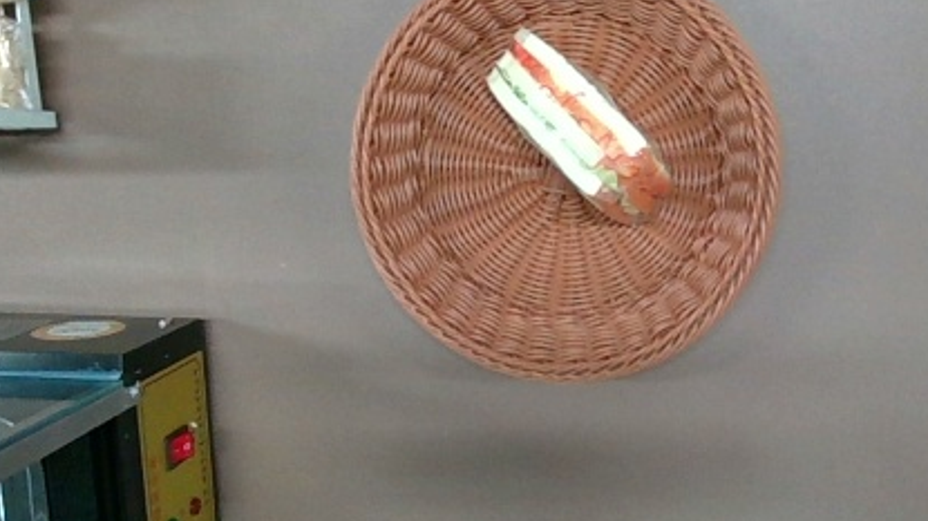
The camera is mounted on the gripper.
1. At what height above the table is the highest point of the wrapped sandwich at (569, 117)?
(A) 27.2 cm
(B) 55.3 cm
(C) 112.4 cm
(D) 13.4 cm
D
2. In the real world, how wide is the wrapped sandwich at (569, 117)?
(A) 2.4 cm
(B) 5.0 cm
B
